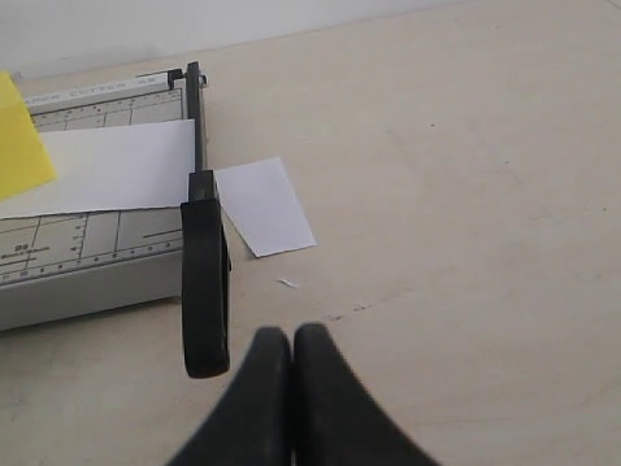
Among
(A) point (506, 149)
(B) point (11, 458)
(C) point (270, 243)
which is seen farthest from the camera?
(A) point (506, 149)

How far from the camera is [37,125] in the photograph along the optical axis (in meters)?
0.490

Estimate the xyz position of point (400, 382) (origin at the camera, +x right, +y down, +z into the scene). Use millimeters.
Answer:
(43, 71, 314)

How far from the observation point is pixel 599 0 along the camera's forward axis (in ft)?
2.020

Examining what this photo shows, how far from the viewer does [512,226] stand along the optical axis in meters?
0.388

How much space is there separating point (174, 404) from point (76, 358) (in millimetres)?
70

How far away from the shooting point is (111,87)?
507mm

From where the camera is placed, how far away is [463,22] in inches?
24.21

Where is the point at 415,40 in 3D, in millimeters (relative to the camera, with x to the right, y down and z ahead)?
(98, -181, 599)

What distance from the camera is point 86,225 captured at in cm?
38.0

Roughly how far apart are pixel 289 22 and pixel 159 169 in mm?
295

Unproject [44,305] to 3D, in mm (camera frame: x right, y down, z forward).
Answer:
(-149, 41, 358)

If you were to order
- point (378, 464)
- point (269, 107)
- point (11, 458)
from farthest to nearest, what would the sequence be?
point (269, 107) > point (11, 458) > point (378, 464)

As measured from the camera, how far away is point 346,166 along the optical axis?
456 mm

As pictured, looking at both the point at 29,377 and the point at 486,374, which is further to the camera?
the point at 29,377

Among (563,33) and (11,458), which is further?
(563,33)

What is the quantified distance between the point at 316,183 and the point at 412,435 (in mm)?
202

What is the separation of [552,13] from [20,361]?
0.539 meters

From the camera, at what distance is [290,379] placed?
0.323ft

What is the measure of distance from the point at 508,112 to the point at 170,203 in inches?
10.38

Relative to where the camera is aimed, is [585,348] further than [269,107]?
No

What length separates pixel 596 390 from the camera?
0.300 m

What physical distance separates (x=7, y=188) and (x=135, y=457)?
207mm
